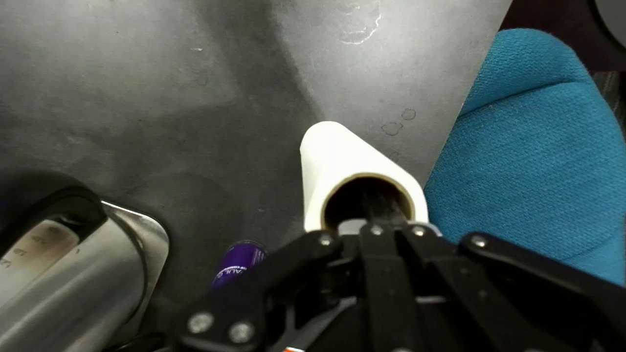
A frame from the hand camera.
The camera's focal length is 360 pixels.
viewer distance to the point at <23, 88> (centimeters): 33.5
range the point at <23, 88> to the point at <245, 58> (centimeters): 20.9
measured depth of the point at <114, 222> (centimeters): 34.5
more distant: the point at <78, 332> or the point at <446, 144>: point at <446, 144>
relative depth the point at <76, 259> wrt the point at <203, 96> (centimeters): -5.0
